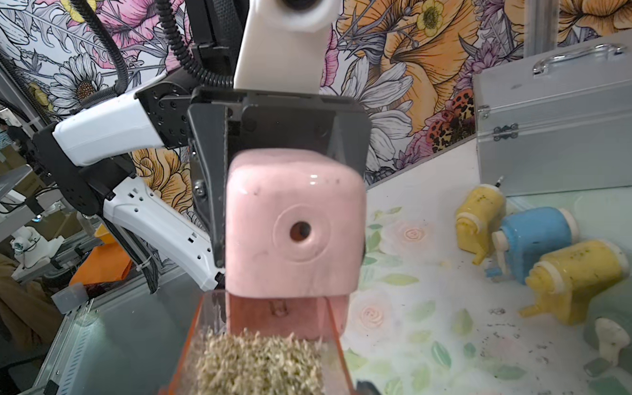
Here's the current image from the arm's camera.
- the blue sharpener at 536,232 depth: 45.2 cm.
- the yellow sharpener at 478,218 range from camera: 49.9 cm.
- camera range to the surface at 461,92: 81.7 cm.
- distance between the blue sharpener at 536,232 and the yellow sharpener at 478,218: 6.6 cm.
